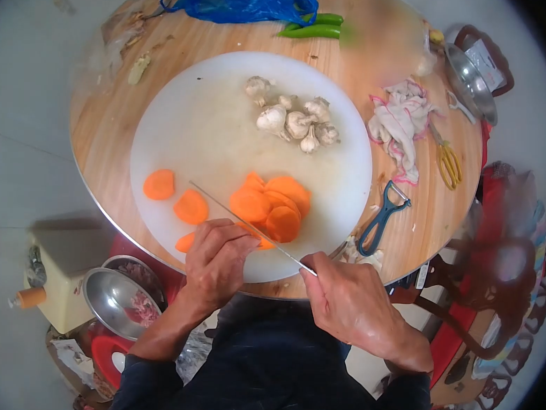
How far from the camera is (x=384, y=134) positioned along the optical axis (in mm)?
350

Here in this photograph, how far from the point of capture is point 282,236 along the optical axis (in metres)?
0.314

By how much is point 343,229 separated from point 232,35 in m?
0.485

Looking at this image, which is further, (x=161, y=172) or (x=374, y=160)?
(x=374, y=160)

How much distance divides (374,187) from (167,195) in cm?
36.8

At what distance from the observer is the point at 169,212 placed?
1.031 ft

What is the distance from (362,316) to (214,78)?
0.429 metres

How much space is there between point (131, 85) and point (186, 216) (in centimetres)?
34.9

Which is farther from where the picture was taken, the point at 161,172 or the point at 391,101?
the point at 391,101

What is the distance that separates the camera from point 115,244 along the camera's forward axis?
0.579 m

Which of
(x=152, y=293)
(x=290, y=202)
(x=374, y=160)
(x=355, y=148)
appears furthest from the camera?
(x=152, y=293)

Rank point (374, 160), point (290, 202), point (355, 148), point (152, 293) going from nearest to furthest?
point (290, 202)
point (355, 148)
point (374, 160)
point (152, 293)

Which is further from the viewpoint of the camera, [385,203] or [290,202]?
[385,203]

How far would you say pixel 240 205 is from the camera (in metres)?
0.310

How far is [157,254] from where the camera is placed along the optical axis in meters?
0.334

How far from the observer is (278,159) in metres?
0.336

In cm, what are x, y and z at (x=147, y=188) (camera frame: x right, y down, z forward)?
(-20.7, -2.8, 31.3)

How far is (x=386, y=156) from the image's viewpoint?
15.06 inches

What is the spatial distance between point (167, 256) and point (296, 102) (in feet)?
1.137

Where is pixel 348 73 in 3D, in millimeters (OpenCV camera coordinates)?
(174, -291, 393)

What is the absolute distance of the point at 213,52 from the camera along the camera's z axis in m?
0.380

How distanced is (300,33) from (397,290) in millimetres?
875

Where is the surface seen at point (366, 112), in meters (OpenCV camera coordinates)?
(0.197, -0.189, 0.385)
